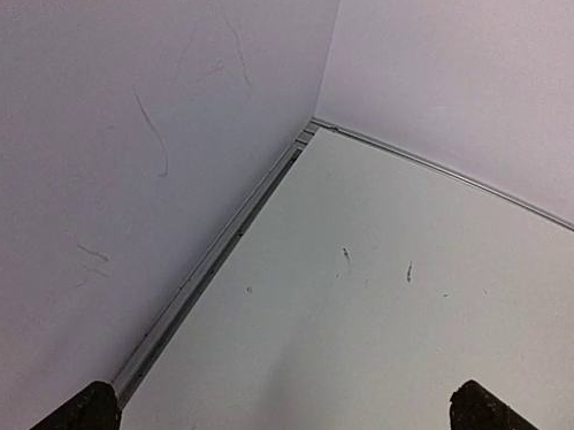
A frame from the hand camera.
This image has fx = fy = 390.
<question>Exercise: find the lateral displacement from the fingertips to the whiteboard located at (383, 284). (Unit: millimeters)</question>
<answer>Best guess: 85 millimeters to the right.</answer>
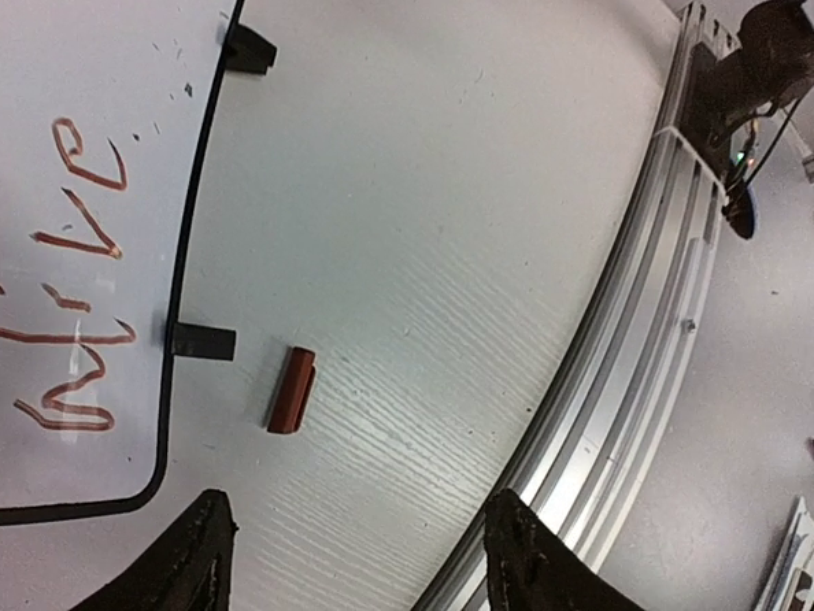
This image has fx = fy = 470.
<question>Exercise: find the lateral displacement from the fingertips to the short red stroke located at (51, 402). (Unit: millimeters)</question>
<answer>Best guess: 101 millimeters to the left.</answer>
